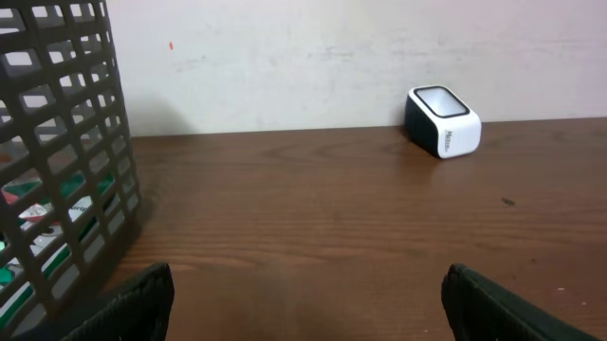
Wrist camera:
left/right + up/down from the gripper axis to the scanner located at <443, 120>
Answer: 21.2 centimetres right; 6.7 centimetres down
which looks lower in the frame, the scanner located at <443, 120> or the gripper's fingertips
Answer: the gripper's fingertips
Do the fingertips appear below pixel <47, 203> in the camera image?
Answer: yes
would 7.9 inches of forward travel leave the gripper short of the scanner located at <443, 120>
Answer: yes
